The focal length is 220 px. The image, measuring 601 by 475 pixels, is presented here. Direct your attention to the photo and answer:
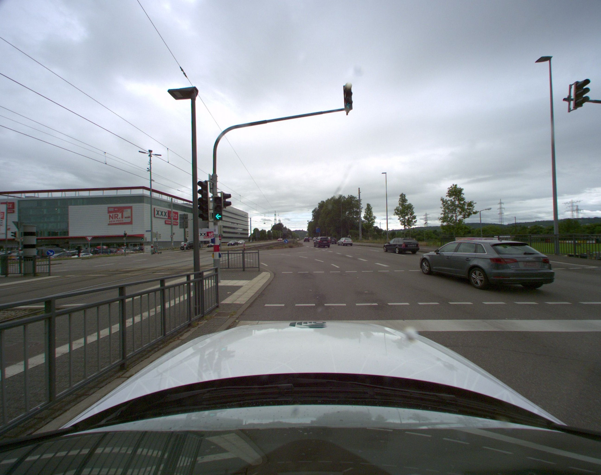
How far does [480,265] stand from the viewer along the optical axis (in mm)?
6483

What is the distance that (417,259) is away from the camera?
14.9 m

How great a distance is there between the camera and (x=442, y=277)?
333 inches

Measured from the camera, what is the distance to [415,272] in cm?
979

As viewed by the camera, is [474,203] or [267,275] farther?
[474,203]

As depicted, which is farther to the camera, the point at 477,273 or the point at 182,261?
the point at 182,261

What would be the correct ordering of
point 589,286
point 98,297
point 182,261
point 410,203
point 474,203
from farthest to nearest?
point 410,203 > point 474,203 > point 182,261 > point 589,286 > point 98,297

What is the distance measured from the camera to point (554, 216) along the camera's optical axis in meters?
13.9

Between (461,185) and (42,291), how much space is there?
1210 inches

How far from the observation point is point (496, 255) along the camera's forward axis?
6122mm

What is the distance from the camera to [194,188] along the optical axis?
15.3ft

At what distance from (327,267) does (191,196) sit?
8.45 metres

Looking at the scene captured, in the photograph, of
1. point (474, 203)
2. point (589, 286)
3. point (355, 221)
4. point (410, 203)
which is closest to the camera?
point (589, 286)

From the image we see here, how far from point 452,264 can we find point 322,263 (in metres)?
6.97

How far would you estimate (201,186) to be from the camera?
7721 millimetres

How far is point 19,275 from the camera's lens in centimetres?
1129

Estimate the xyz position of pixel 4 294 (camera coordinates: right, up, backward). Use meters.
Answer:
(-9.52, -1.82, -7.14)

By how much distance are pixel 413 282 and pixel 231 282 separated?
20.5ft

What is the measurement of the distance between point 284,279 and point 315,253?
1347 cm

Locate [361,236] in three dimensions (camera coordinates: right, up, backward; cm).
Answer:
(1453, -9, -5713)

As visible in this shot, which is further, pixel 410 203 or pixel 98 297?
pixel 410 203

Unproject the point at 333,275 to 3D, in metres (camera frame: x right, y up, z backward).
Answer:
(1.19, -1.61, -9.35)

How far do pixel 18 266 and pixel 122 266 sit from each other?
422cm
